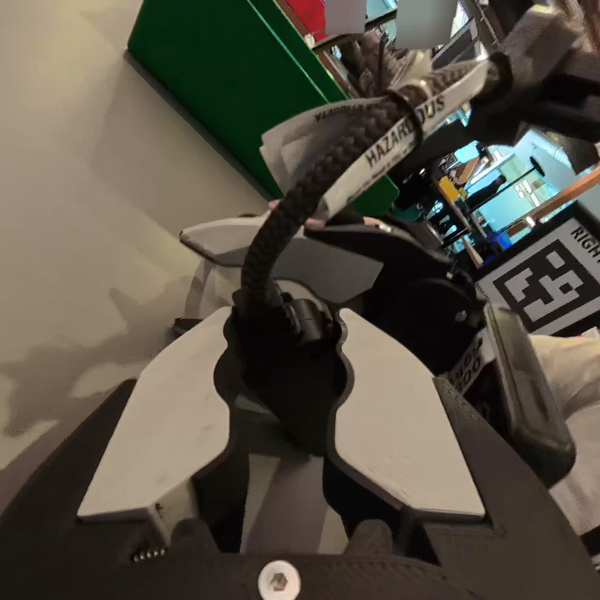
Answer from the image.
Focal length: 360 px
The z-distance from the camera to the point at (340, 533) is 0.194 meters.
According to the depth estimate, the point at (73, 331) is 0.149 meters from the camera.
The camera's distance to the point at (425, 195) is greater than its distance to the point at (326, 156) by 4.218 meters.
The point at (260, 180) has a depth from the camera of 0.399 meters.
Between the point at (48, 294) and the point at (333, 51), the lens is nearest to the point at (48, 294).
